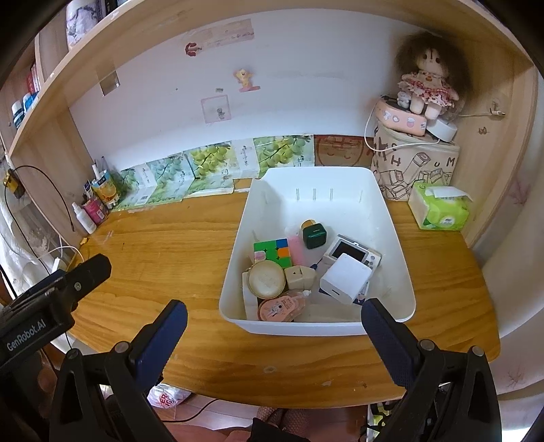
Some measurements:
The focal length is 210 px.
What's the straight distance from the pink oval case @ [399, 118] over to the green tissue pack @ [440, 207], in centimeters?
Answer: Close to 20.0 centimeters.
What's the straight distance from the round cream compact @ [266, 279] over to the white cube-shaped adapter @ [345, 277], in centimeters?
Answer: Close to 10.6 centimeters.
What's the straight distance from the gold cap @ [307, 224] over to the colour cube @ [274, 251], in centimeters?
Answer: Close to 9.5 centimeters.
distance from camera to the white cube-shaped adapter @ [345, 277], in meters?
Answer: About 0.268 meters from the camera.
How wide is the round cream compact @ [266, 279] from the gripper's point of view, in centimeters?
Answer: Roughly 5.3 centimeters.
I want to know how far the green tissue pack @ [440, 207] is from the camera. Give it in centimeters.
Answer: The green tissue pack @ [440, 207] sits about 32.6 centimeters away.
